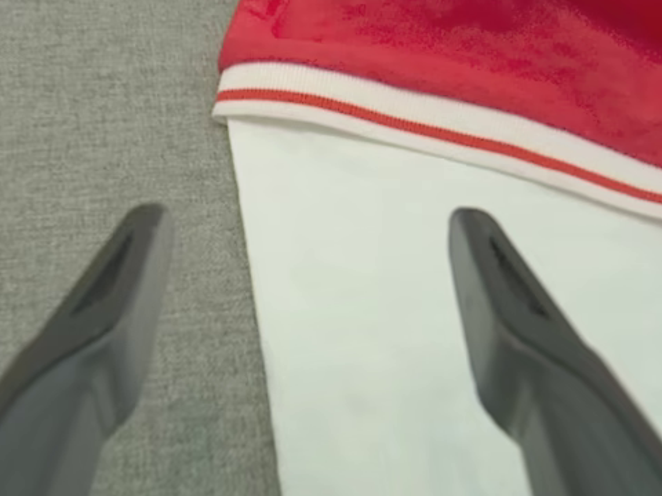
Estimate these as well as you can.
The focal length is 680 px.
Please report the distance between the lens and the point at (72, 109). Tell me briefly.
Around 0.171 metres.
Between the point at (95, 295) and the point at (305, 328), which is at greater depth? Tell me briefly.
The point at (305, 328) is the farther one.
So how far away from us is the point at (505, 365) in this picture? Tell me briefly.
Looks like 0.082 metres.
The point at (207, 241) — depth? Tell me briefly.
About 0.156 metres.
